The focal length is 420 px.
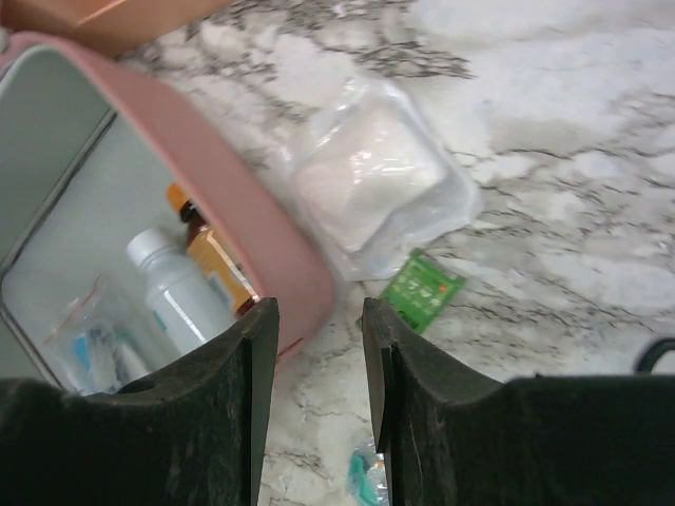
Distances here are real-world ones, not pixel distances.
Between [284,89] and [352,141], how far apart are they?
0.231ft

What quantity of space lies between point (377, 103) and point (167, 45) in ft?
0.54

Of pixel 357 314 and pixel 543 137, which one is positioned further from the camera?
pixel 357 314

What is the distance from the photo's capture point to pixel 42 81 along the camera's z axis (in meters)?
0.24

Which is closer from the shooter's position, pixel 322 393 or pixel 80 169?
pixel 322 393

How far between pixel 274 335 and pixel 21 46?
0.22 meters

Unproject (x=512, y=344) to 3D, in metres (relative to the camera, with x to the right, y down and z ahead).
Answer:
(0.099, 0.051, 0.236)

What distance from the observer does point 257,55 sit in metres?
0.27

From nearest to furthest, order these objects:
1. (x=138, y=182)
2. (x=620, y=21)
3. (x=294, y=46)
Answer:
(x=620, y=21) → (x=294, y=46) → (x=138, y=182)

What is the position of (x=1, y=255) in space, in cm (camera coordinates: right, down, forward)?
(-27.0, 0.1, 32.8)

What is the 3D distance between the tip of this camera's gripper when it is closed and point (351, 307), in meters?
0.12

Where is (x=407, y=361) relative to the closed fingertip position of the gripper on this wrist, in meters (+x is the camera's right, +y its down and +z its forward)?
(0.021, 0.004, -0.062)

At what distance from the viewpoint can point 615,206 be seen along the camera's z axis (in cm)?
21.6

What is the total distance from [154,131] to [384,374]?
0.17m

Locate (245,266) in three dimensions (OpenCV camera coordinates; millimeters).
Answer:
(-42, 5, 186)

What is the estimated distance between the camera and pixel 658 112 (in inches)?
8.18

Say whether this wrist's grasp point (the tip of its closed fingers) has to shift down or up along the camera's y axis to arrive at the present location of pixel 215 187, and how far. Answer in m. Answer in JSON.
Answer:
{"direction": "up", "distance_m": 0.053}

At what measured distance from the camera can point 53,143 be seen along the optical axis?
281mm

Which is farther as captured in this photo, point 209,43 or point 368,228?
point 209,43

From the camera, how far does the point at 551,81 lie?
0.22 metres

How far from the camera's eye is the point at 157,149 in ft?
0.64

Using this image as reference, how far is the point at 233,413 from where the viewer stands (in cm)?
8.3

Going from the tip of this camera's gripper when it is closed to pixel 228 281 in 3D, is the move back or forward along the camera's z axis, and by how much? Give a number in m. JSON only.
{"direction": "forward", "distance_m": 0.080}

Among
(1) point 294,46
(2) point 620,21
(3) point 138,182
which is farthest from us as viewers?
(3) point 138,182

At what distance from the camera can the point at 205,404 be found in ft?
0.21

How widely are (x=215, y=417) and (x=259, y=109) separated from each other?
0.24m

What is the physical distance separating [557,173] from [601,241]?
43 millimetres
